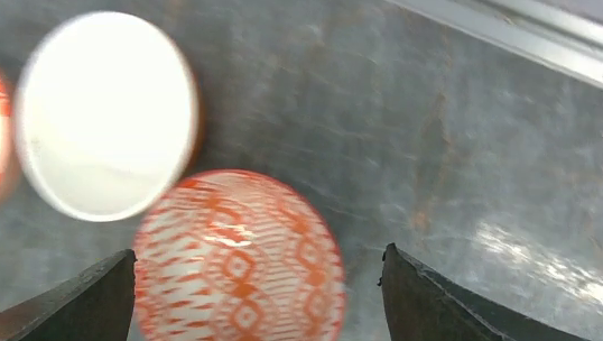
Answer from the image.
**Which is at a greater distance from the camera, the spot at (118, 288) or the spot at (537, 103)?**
The spot at (537, 103)

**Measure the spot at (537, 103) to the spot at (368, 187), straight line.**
About 0.097 meters

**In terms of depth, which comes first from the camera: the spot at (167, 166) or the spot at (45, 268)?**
The spot at (167, 166)

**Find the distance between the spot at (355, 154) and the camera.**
About 0.286 meters

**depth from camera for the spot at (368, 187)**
About 0.283 meters

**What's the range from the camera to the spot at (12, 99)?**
About 0.302 meters

